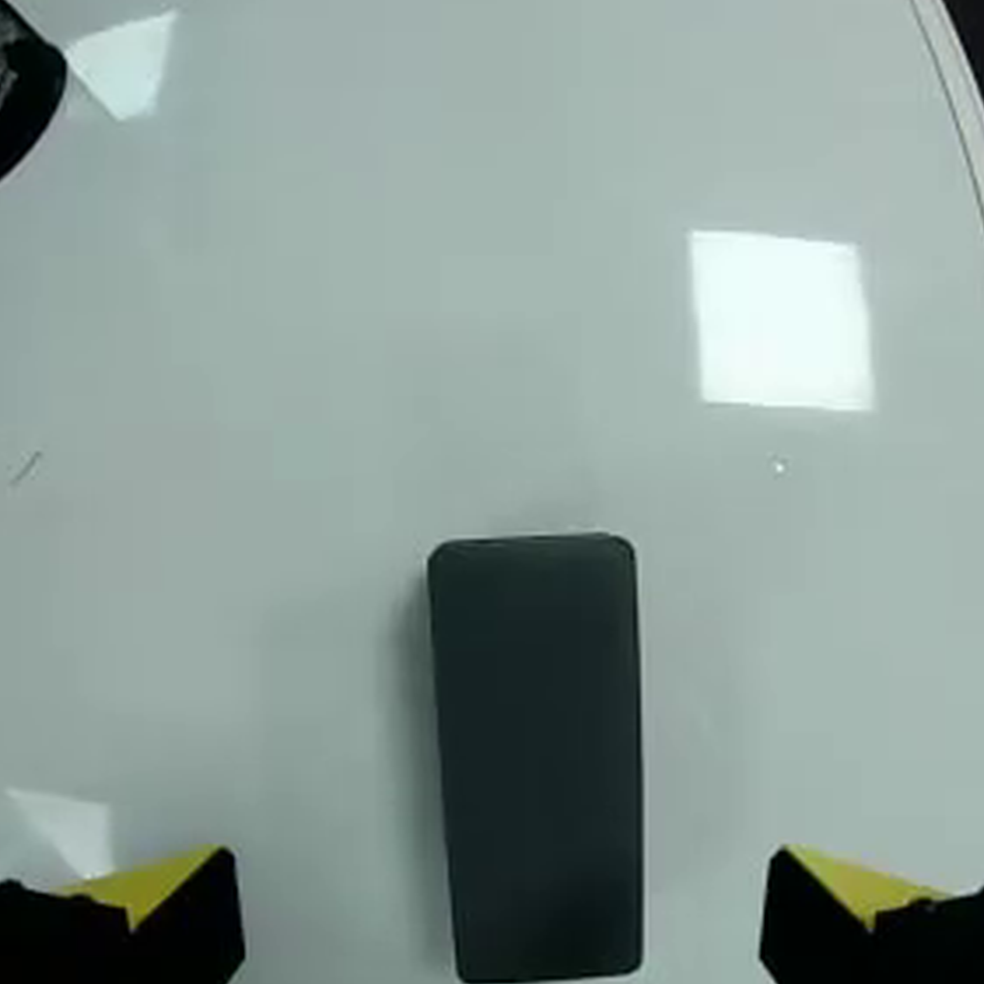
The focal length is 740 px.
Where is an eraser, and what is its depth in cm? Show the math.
Position in the image: (537, 747)
Edges: (439, 764), (642, 755)
Apparent span = √((642 - 439)² + (764 - 755)²) = 203 px
True span ≈ 4.7 cm
Depth = focal length · true span / apparent span = 740 · 4.7 / 203 = 17.1 cm
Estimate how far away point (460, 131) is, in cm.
20.1
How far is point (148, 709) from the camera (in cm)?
21.0
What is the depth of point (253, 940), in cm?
21.0
